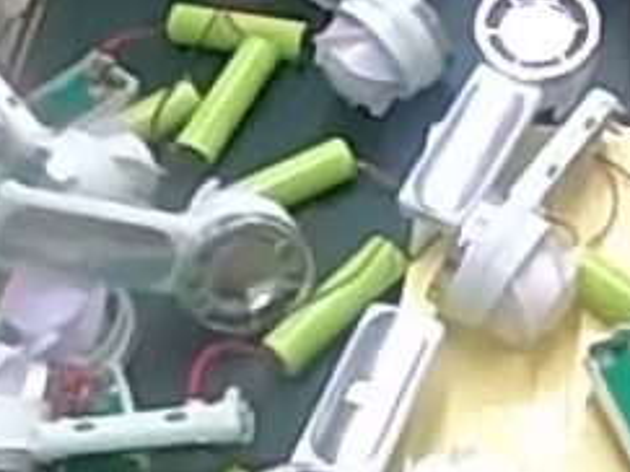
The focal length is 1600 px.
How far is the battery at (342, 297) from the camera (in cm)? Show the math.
Edges: (276, 363), (399, 247)
True size ~ 5.1 cm
Size in the image = sqrt((399 - 276)**2 + (363 - 247)**2) = 169 px
Distance from the camera = focal length * true size / size in the image = 1600 * 5.1 / 169 = 48.3 cm
